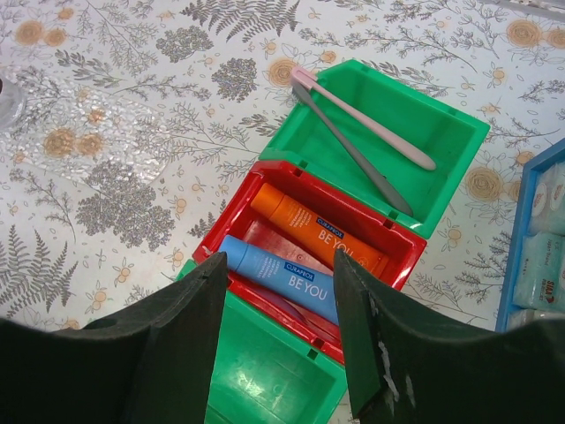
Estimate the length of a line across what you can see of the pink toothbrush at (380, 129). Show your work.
Physical span ≈ 18.2 cm
Edges: (292, 71), (435, 165)
Span in pixels = √((435 − 292)² + (165 − 71)²) = 171 px
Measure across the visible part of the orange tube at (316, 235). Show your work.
Physical span ≈ 3.0 cm
Edges: (309, 248), (326, 221)
Span in pixels = √((326 − 309)² + (248 − 221)²) = 32 px
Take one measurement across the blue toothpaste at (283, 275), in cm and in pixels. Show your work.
Physical span ≈ 3.2 cm
Edges: (275, 292), (291, 261)
Span in pixels = √((291 − 275)² + (292 − 261)²) = 35 px
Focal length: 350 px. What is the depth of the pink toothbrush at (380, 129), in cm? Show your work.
Distance from the camera = focal length × physical span ÷ span in pixels = 350 × 18.2 ÷ 171 = 37.3 cm
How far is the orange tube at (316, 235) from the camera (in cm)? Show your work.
Distance from the camera = focal length × physical span ÷ span in pixels = 350 × 3.0 ÷ 32 = 32.8 cm
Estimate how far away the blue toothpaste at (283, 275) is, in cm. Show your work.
Distance from the camera = focal length × physical span ÷ span in pixels = 350 × 3.2 ÷ 35 = 32.0 cm
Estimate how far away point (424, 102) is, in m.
0.318
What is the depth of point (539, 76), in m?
0.396
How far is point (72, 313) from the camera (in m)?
0.370
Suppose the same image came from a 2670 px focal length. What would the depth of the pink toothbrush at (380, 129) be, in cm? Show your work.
Distance from the camera = focal length × physical span ÷ span in pixels = 2670 × 18.2 ÷ 171 = 284.2 cm
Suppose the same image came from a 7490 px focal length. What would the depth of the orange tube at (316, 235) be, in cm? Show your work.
Distance from the camera = focal length × physical span ÷ span in pixels = 7490 × 3.0 ÷ 32 = 702.2 cm
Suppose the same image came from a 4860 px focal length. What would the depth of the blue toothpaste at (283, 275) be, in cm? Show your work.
Distance from the camera = focal length × physical span ÷ span in pixels = 4860 × 3.2 ÷ 35 = 444.3 cm
